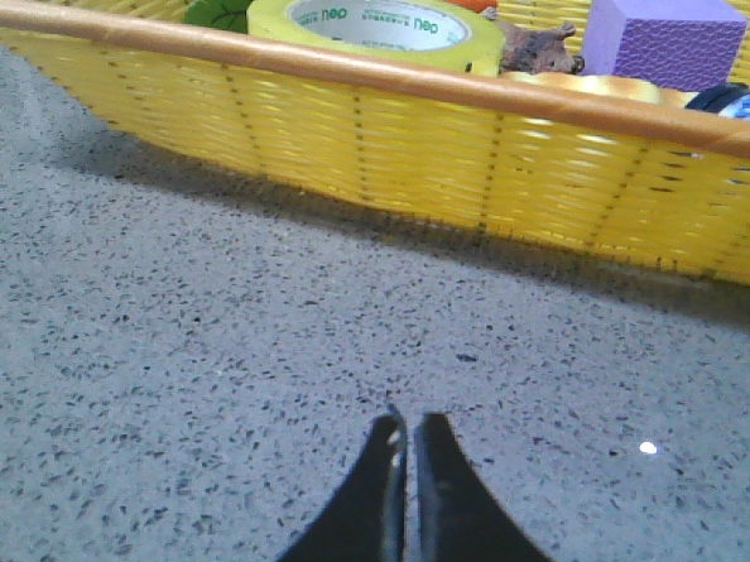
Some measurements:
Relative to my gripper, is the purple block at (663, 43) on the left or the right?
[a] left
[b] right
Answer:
b
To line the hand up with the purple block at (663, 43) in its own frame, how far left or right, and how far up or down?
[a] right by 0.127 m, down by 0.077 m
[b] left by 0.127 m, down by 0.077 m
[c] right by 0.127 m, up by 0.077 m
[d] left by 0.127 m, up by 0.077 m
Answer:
c
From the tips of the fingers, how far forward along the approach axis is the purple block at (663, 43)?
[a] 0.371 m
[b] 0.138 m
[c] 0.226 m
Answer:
c
